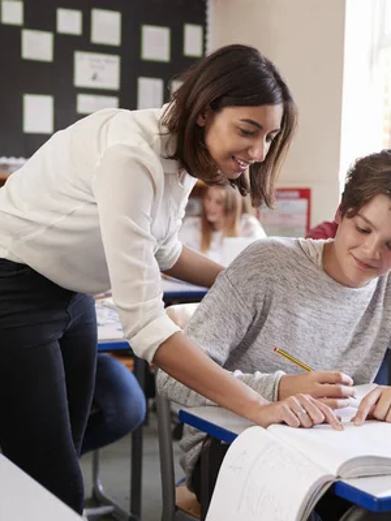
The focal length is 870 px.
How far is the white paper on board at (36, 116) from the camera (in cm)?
529.7
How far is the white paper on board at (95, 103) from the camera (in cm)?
547.7
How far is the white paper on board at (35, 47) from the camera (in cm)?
529.3
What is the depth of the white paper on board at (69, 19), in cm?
539.1
